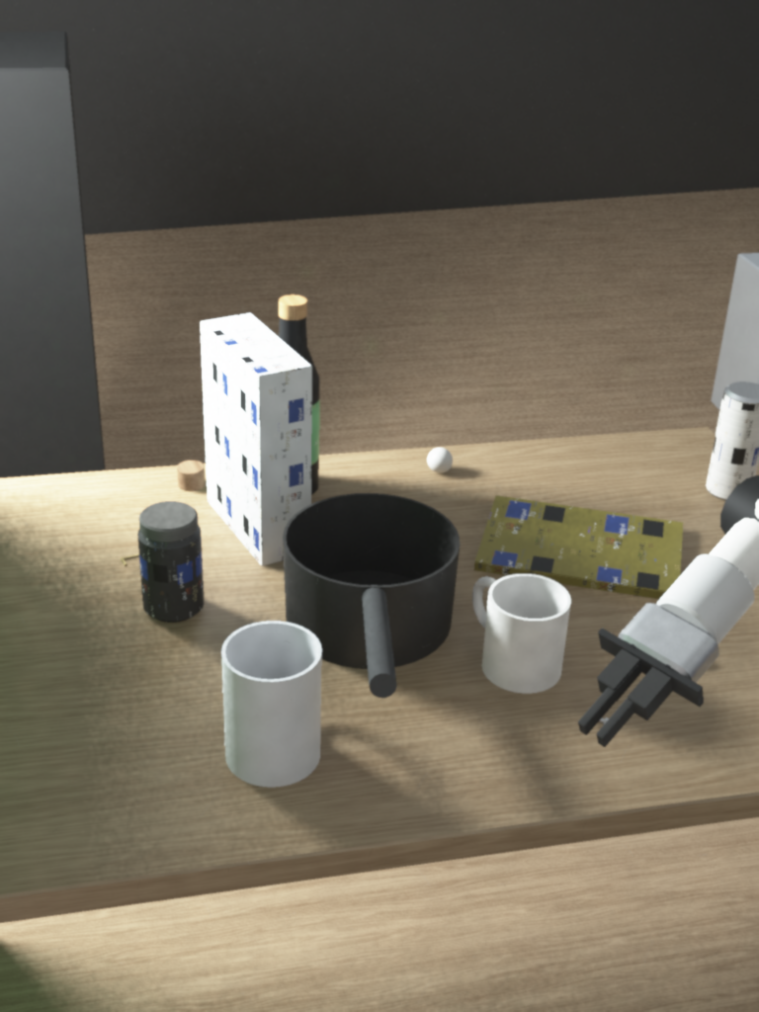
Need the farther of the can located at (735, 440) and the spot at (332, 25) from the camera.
The spot at (332, 25)

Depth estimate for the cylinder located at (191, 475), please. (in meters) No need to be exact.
1.5 m

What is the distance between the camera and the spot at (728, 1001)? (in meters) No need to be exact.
1.8 m

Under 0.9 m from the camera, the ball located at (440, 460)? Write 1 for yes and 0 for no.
0

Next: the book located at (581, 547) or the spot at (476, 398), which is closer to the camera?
The book located at (581, 547)

